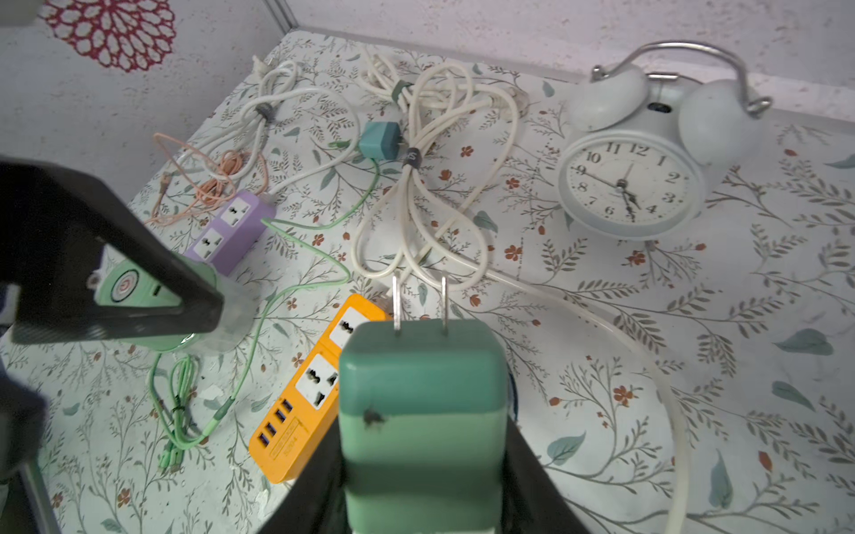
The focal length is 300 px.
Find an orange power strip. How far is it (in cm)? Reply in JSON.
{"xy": [286, 438], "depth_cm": 25.8}
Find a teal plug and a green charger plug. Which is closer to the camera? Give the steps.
Teal plug: pixel (381, 136), depth ~ 38.1 cm
Green charger plug: pixel (423, 386), depth ~ 7.2 cm
Depths: 7.2 < 38.1
Closer: green charger plug
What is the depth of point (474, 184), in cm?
35.0
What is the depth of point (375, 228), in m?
0.362
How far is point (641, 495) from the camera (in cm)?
21.0
